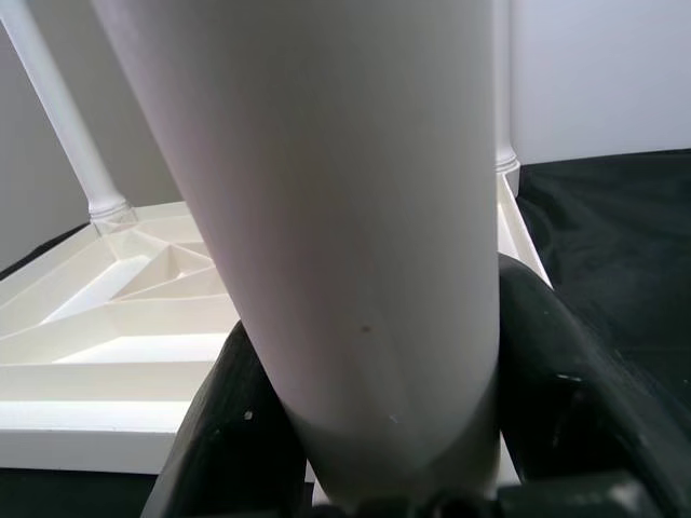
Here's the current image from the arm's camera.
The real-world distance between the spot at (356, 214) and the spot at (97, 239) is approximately 47 cm.
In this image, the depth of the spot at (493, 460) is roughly 7 cm.
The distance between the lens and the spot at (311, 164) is 5 cm.
